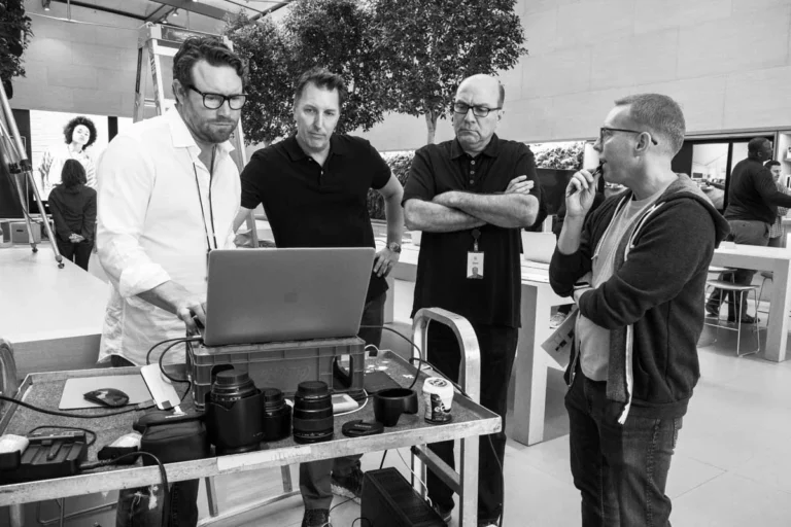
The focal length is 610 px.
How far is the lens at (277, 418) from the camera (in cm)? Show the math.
Edge pixels: (274, 387), (276, 441)
True size ~ 10.3 cm
Size in the image = sqrt((276 - 274)**2 + (441 - 387)**2) = 54 px
Depth = focal length * true size / size in the image = 610 * 10.3 / 54 = 116.4 cm
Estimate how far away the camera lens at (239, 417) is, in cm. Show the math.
Edge pixels: (235, 369), (235, 453)
True size ~ 15.1 cm
Size in the image = 453 - 369 = 84 px
Depth = focal length * true size / size in the image = 610 * 15.1 / 84 = 109.7 cm
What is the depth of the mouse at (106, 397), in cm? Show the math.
Edge pixels: (83, 394), (129, 400)
True size ~ 9.9 cm
Size in the image = sqrt((129 - 83)**2 + (400 - 394)**2) = 46 px
Depth = focal length * true size / size in the image = 610 * 9.9 / 46 = 131.3 cm
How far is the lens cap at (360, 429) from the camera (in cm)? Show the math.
Edge pixels: (341, 430), (383, 426)
True size ~ 8.3 cm
Size in the image = sqrt((383 - 341)**2 + (430 - 426)**2) = 42 px
Depth = focal length * true size / size in the image = 610 * 8.3 / 42 = 120.5 cm
